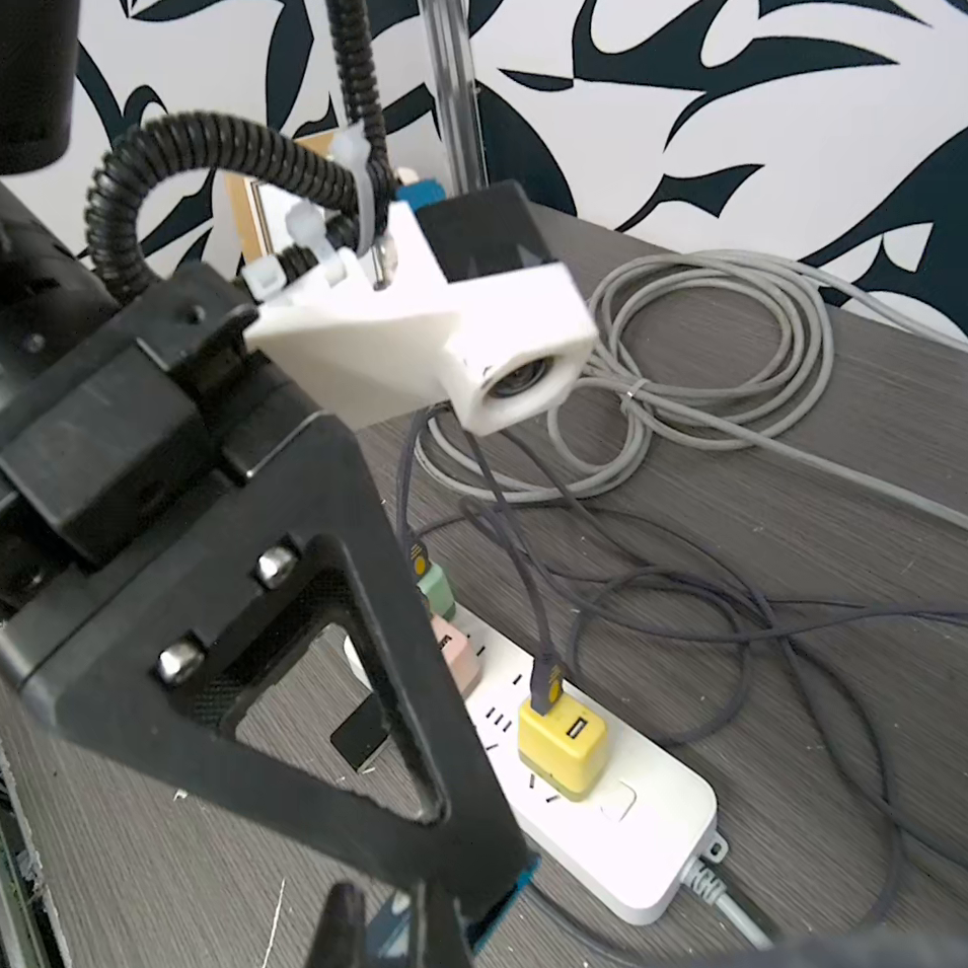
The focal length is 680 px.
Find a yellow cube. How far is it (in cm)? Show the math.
Position in the image: (567, 737)
Endpoints: (519, 711), (604, 771)
Span in the image = √((604 - 519)² + (771 - 711)²) = 104 px
Physical span ≈ 4.7 cm
Distance from the camera = focal length × physical span / span in the image = 680 × 4.7 / 104 = 30.7 cm
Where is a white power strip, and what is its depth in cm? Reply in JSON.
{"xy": [621, 838], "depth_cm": 32.7}
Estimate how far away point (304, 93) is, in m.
0.66
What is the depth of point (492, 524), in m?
0.49
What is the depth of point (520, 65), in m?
0.68
